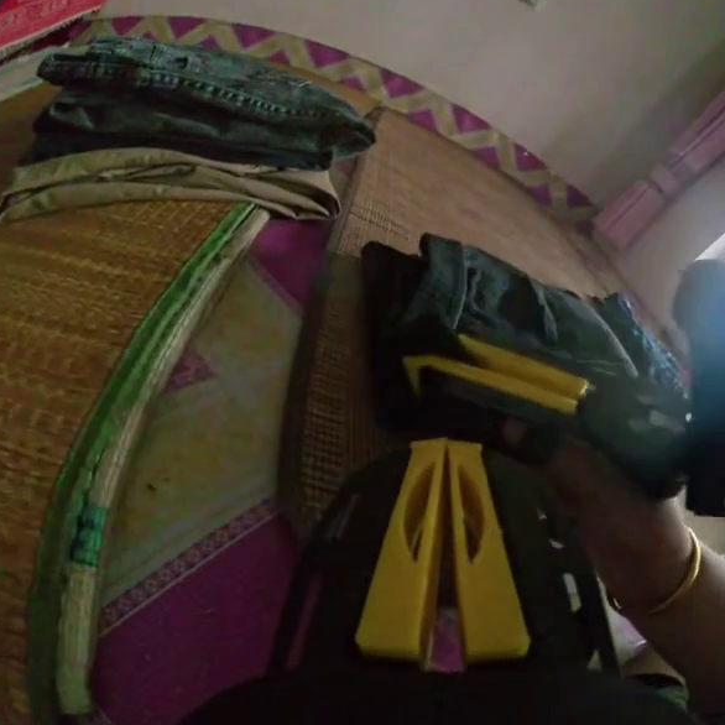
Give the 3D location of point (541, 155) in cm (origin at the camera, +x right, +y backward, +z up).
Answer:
(88.6, -162.6, 120.5)

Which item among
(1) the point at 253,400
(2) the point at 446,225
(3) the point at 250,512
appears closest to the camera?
(3) the point at 250,512

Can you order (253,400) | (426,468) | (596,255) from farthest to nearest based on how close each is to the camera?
(596,255) > (253,400) > (426,468)

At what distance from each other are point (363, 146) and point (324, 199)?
76 mm

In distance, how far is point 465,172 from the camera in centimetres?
111.7

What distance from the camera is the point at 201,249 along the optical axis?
0.288 m

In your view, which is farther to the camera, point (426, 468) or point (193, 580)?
point (193, 580)

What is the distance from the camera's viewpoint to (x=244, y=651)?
134 millimetres

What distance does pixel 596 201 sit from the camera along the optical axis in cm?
172.5

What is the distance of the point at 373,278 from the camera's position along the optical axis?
342mm

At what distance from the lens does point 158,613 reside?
0.133 meters

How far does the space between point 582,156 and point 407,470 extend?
223.9 centimetres

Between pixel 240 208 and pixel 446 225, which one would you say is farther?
pixel 446 225

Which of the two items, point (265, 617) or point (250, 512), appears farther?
point (250, 512)

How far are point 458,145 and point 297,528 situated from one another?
191.9 centimetres

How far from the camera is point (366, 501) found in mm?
89

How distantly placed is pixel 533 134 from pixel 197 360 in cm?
205.4

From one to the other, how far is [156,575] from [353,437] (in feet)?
0.476

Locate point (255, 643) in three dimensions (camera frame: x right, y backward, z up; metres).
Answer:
(-0.063, -0.138, -0.133)

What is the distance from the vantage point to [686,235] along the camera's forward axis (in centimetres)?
122.7

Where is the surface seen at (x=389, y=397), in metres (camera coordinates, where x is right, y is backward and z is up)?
(0.019, -0.250, -0.025)

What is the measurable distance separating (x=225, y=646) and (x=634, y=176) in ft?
8.236

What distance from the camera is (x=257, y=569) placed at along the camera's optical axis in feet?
0.540
